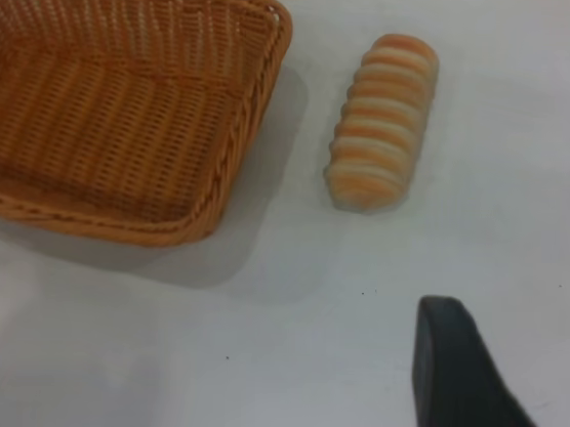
<question>need width of the bread</question>
<answer>6.2 cm.</answer>
<question>How long is the bread at its longest point?</question>
<answer>14.4 cm.</answer>
<question>Find the real distance, not the image one, between the bread near (381, 120) and the basket near (258, 89).</question>
<answer>9.3 cm.</answer>
